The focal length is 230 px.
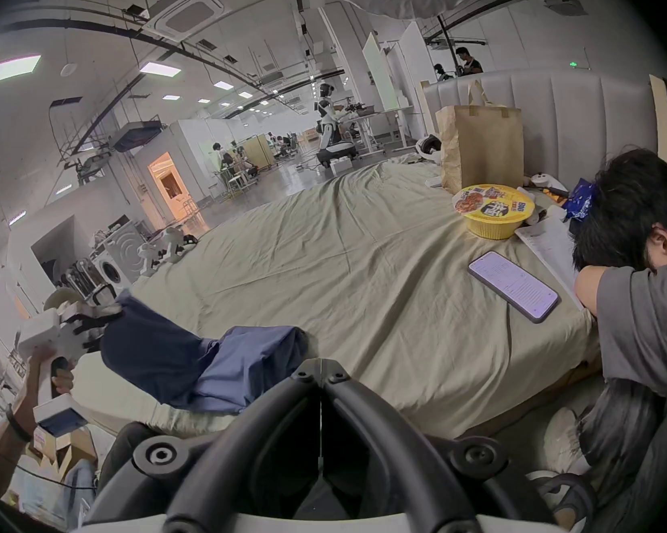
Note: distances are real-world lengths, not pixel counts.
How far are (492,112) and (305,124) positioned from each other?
6822 mm

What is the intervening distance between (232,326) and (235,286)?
185mm

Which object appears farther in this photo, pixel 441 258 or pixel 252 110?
pixel 252 110

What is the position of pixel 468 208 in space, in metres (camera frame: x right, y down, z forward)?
(0.278, -0.118, 0.412)

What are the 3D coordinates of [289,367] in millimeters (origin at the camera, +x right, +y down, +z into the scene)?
(-62, 145, 305)

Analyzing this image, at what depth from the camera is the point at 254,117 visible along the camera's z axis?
5759 mm

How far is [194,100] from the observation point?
4931 millimetres

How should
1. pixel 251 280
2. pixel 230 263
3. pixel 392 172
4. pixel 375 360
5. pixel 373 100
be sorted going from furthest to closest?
pixel 373 100 > pixel 392 172 > pixel 230 263 > pixel 251 280 > pixel 375 360

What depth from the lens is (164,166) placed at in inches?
214.62

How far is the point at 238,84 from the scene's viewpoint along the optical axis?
200.86 inches

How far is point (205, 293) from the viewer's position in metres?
0.584

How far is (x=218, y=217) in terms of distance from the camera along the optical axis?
411.2 centimetres

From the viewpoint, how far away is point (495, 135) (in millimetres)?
421

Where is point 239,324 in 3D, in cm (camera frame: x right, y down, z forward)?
(-18.9, 11.8, 43.1)

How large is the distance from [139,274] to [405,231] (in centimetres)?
295.9

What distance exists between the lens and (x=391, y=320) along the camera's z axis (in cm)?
33.0

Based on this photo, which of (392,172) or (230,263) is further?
(392,172)

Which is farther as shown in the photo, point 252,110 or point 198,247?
point 252,110

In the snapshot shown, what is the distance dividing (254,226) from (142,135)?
7185 millimetres

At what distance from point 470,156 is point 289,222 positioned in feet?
2.020

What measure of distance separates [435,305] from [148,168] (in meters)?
8.385

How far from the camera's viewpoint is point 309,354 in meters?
0.324

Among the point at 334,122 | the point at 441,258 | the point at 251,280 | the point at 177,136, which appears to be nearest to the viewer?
the point at 441,258
